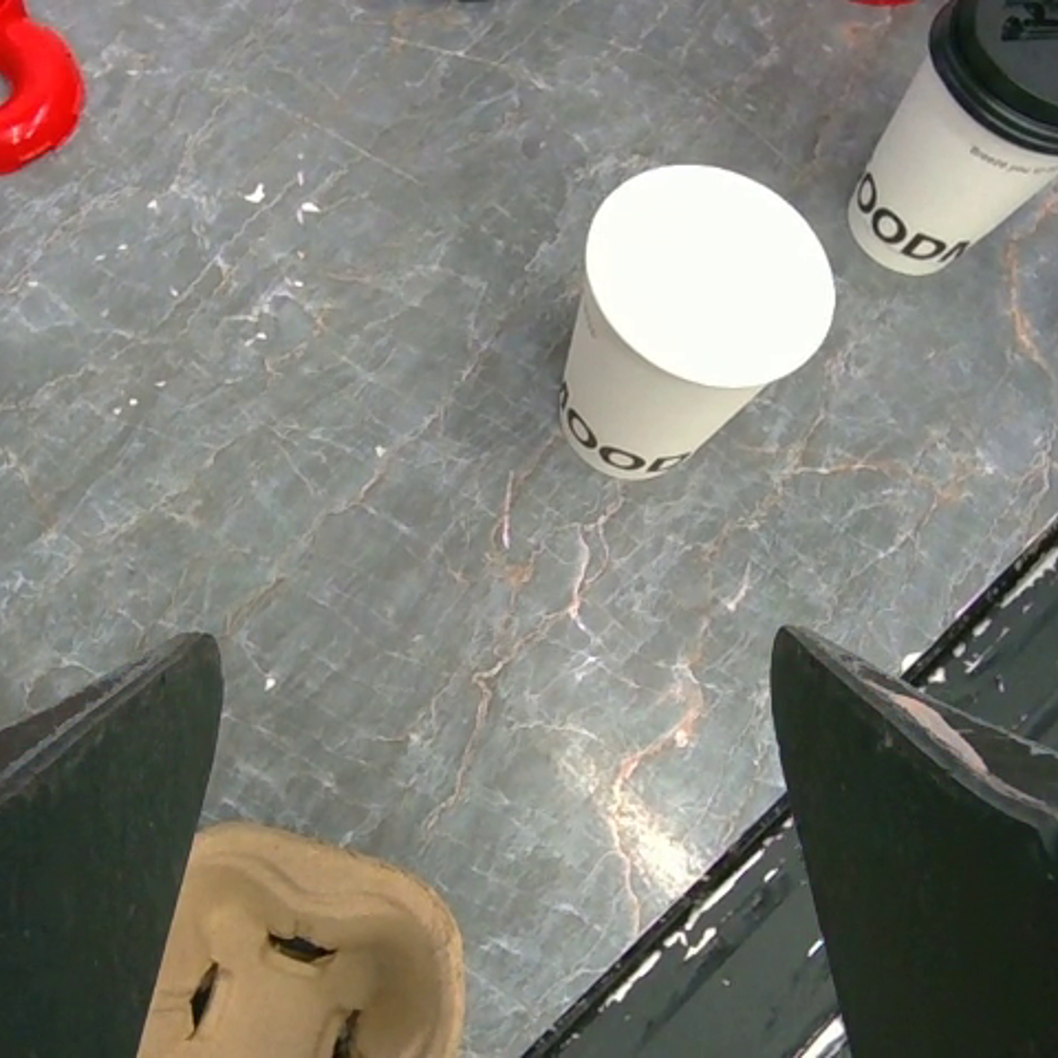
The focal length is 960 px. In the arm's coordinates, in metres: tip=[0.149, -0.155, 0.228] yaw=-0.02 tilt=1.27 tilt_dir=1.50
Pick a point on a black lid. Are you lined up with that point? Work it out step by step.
Black lid: pixel (1037, 60)
Going straight down, the gripper lands at: (414, 806)
Gap right in the picture ≈ 0.235 m
Gap up in the picture ≈ 0.275 m
Picture right, in the arm's axes = (cos(yaw), sin(yaw)) = (cos(-0.02), sin(-0.02)) = (1.000, -0.020)
Picture up, in the arm's axes = (-sin(yaw), cos(yaw)) = (0.020, 1.000)
Move = gap right × picture right + gap up × picture up = 0.235 × (1.000, -0.020) + 0.275 × (0.020, 1.000) = (0.240, 0.270) m
New position = tip + move = (0.149, -0.155) + (0.240, 0.270) = (0.389, 0.115) m
Length of the move = √(0.240² + 0.270²) = 0.361 m
Lined up (within 0.02 m)? 0.361 ≥ 0.02, so no
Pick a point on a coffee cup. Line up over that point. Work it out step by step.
Coffee cup: pixel (706, 285)
Going straight down, the gripper lands at: (414, 806)
Gap right in the picture ≈ 0.089 m
Gap up in the picture ≈ 0.160 m
Picture right, in the arm's axes = (cos(yaw), sin(yaw)) = (cos(-0.02), sin(-0.02)) = (1.000, -0.020)
Picture up, in the arm's axes = (-sin(yaw), cos(yaw)) = (0.020, 1.000)
Move = gap right × picture right + gap up × picture up = 0.089 × (1.000, -0.020) + 0.160 × (0.020, 1.000) = (0.092, 0.158) m
New position = tip + move = (0.149, -0.155) + (0.092, 0.158) = (0.241, 0.003) m
Length of the move = √(0.092² + 0.158²) = 0.183 m
Lined up before the move (within 0.02 m)? 0.183 ≥ 0.02, so no
